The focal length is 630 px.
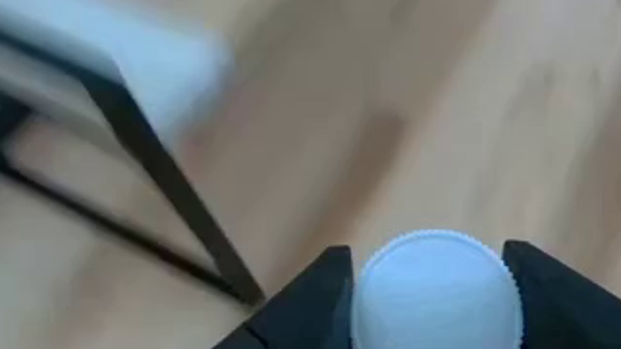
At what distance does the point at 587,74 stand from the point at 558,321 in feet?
1.097

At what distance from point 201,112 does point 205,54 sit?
0.021m

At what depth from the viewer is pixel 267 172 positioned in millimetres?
394

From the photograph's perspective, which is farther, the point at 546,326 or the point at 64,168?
the point at 64,168

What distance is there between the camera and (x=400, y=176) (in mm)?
374

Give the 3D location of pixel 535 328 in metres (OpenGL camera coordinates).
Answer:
(0.031, -0.021, -0.084)

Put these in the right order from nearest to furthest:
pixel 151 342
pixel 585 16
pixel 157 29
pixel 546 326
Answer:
pixel 546 326
pixel 157 29
pixel 151 342
pixel 585 16

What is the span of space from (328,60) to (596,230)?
0.201 meters

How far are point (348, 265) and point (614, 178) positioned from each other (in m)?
0.293

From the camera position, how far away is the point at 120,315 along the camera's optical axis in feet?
1.161

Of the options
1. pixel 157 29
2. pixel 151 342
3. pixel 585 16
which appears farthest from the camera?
pixel 585 16

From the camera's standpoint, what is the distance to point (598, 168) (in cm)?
34.3

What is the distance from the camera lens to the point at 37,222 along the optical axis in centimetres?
39.1

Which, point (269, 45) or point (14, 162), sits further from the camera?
point (14, 162)

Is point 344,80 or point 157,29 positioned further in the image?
point 344,80

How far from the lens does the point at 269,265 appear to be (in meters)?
0.360

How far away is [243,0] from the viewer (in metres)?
0.235

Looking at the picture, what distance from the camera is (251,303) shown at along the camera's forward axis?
0.341 m

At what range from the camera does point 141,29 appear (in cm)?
23.6

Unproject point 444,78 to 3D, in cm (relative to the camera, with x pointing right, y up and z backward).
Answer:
(8.6, 6.1, -39.0)

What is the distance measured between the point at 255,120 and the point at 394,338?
332 millimetres

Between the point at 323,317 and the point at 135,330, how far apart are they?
0.960 feet

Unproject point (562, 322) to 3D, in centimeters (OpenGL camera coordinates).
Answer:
(3.1, -1.9, -7.5)
